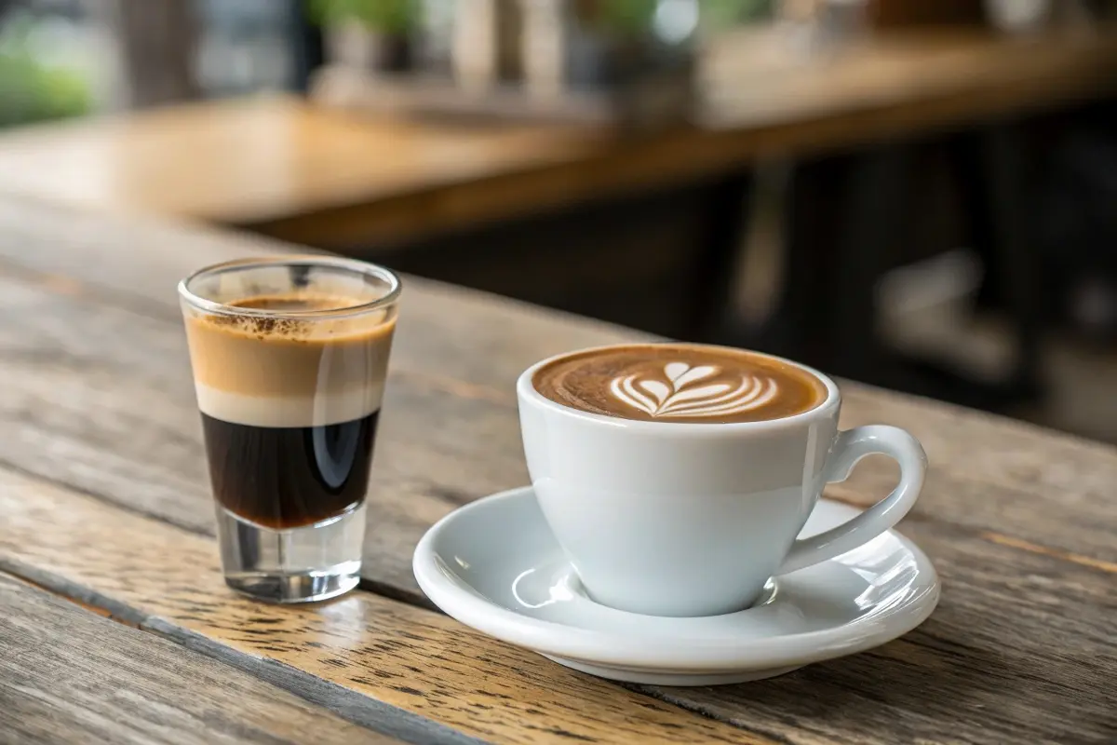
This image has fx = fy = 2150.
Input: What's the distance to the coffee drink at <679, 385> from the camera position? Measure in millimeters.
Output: Approximately 599 millimeters.
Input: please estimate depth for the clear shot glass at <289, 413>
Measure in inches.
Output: Depth: 23.7 inches.
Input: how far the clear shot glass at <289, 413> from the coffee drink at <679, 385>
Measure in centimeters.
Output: Best guess: 11.0 centimeters.
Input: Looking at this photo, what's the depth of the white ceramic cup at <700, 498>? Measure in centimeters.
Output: Depth: 56.3 centimeters.
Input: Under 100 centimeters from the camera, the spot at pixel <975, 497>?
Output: Yes
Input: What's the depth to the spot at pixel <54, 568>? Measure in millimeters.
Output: Estimated at 632 millimeters.
